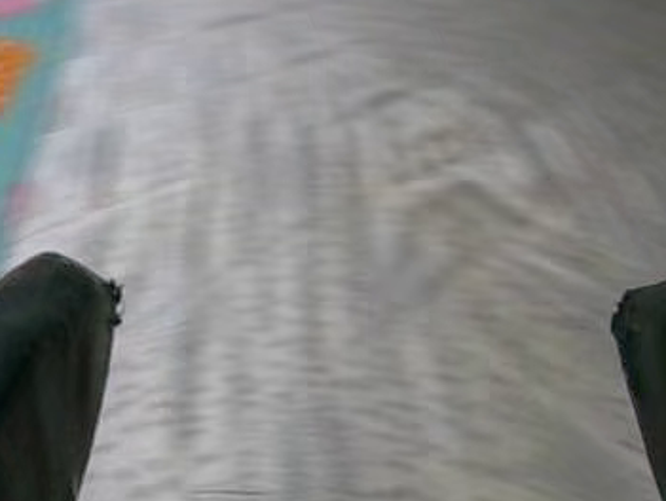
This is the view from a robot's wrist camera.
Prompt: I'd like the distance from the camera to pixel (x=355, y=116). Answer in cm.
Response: 68.9 centimetres

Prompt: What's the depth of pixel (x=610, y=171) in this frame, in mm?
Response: 730 millimetres

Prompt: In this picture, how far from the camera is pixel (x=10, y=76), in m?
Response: 0.602 metres

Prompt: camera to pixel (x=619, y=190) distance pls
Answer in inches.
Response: 27.8 inches

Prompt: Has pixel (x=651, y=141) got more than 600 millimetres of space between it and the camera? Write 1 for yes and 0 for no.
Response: 1

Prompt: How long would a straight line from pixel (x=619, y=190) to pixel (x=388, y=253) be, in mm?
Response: 282 millimetres

